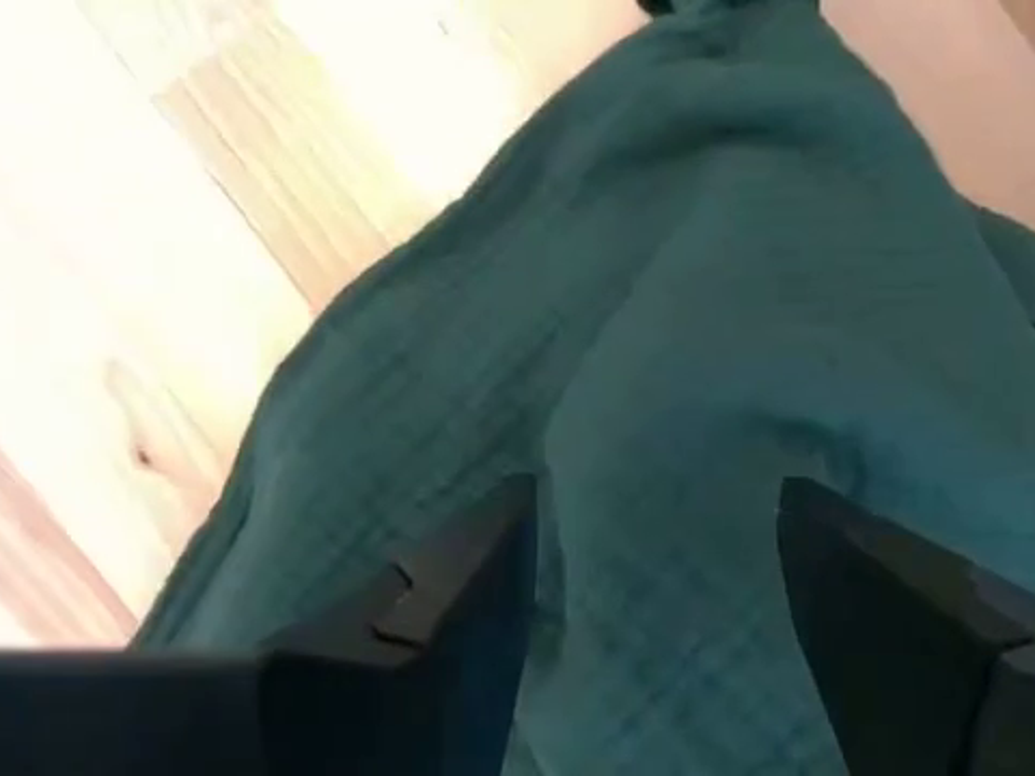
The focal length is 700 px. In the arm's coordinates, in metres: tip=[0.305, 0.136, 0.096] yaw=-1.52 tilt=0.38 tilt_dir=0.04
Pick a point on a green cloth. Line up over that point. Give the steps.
Green cloth: pixel (667, 432)
Going straight down, the gripper lands at: (651, 482)
Gap right in the picture ≈ 0.004 m
Gap up in the picture ≈ 0.011 m
Picture right, in the arm's axes = (cos(yaw), sin(yaw)) = (cos(-1.52), sin(-1.52)) = (0.051, -0.999)
Picture up, in the arm's axes = (-sin(yaw), cos(yaw)) = (0.999, 0.051)
Move = gap right · picture right + gap up · picture up = 0.004 · (0.051, -0.999) + 0.011 · (0.999, 0.051) = (0.011, -0.003) m
New position = tip + move = (0.305, 0.136) + (0.011, -0.003) = (0.316, 0.133) m
Distance to move = √(0.011² + (-0.003)²) = 0.011 m
Lined up before the move (within 0.02 m)? 0.011 < 0.02, so yes
